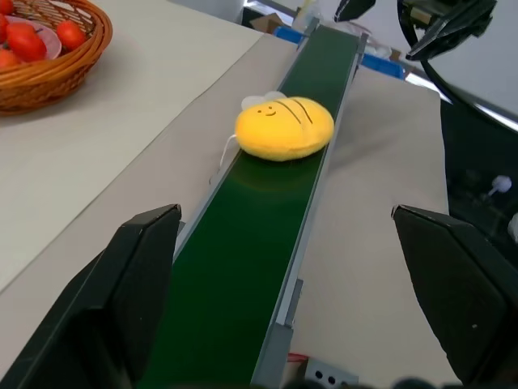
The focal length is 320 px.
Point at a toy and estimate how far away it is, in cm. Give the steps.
Pixel: (284, 130)
Edge pixels: (236, 118), (331, 137)
Size in pixels = sqrt((331 - 236)^2 + (137 - 118)^2) = 97 px
Actual size ≈ 9.3 cm
Depth = focal length * actual size / size in pixels = 320 * 9.3 / 97 = 30.7 cm
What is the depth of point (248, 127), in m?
0.290
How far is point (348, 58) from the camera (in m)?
0.519
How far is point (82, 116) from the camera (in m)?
0.402
